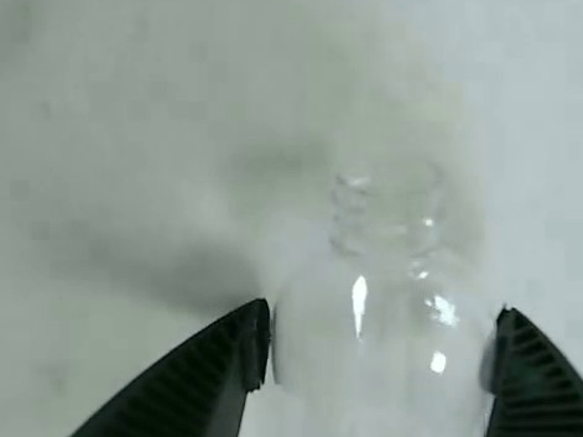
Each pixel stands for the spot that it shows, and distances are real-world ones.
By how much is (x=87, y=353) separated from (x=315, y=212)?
0.193 feet

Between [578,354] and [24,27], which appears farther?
[578,354]

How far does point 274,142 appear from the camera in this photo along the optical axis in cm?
11.1

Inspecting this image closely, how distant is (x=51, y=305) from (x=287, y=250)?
50 millimetres

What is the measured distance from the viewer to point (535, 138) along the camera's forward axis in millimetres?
122

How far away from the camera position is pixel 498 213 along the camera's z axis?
0.419ft

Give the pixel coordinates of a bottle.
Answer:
(384, 297)

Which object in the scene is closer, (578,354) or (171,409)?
(171,409)

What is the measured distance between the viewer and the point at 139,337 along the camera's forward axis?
12.3 centimetres

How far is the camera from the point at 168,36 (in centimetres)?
9.9

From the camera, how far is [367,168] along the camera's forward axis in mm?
117

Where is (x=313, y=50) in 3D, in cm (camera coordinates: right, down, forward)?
(0.4, -3.1, 10.5)

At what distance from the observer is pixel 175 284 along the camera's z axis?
12.0cm

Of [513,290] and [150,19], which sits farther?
[513,290]

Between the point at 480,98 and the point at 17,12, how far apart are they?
8.7cm

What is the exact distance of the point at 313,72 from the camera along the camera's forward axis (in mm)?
107

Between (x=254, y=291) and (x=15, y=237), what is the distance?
49 mm

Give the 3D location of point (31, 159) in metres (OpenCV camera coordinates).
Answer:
(-0.047, -0.011, 0.103)
